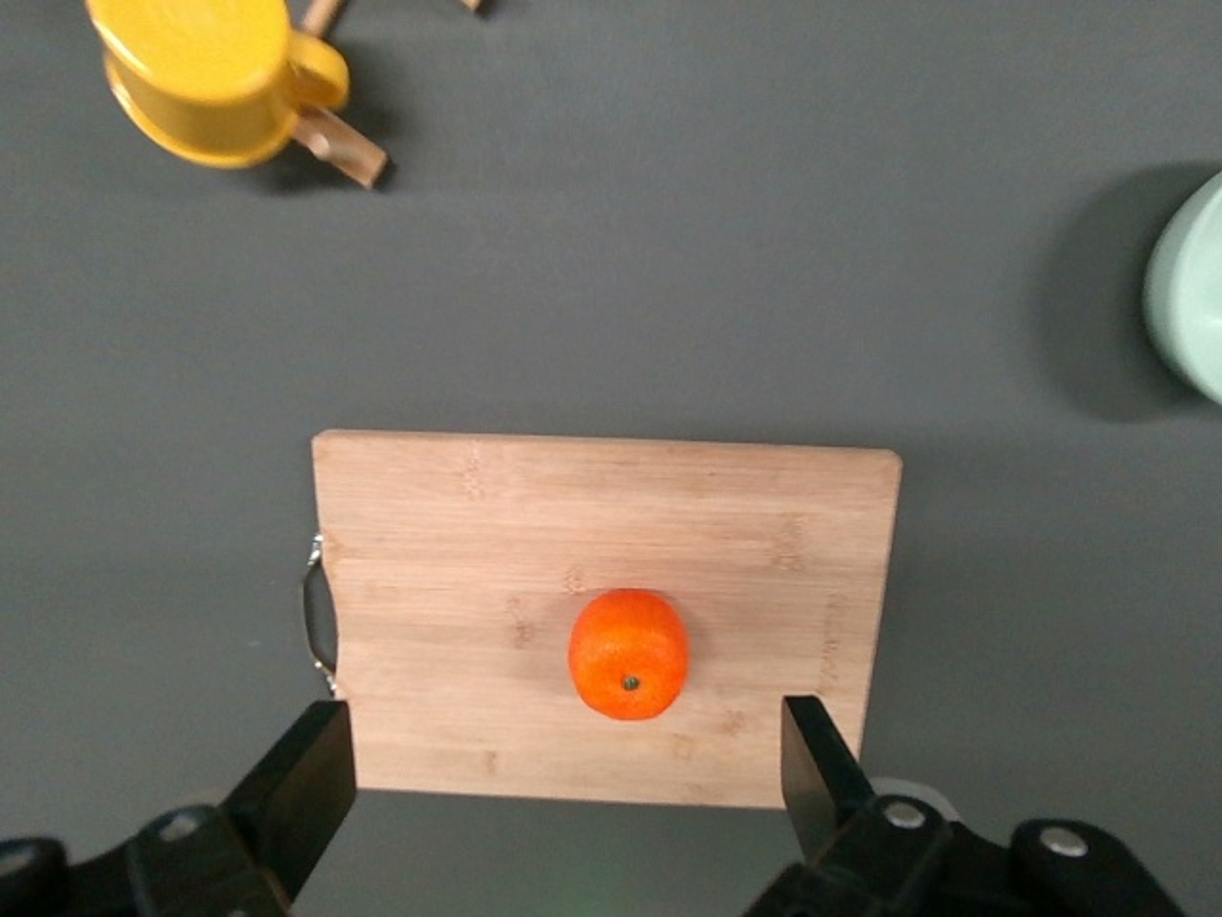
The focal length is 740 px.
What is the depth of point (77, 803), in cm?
50.4
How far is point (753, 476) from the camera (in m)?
0.416
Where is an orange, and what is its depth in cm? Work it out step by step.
Location: (631, 639)
Opposite edges: (629, 589), (629, 719)
Span in the image = 719 - 589 = 130 px
Physical span ≈ 7.1 cm
Depth = focal length × physical span / span in the image = 740 × 7.1 / 130 = 40.4 cm
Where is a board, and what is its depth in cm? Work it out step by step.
Location: (468, 545)
Opposite edges: (336, 609), (877, 630)
Span in the image = √((877 - 336)² + (630 - 609)²) = 541 px
Physical span ≈ 32.6 cm
Depth = focal length × physical span / span in the image = 740 × 32.6 / 541 = 44.6 cm
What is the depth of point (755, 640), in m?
0.444
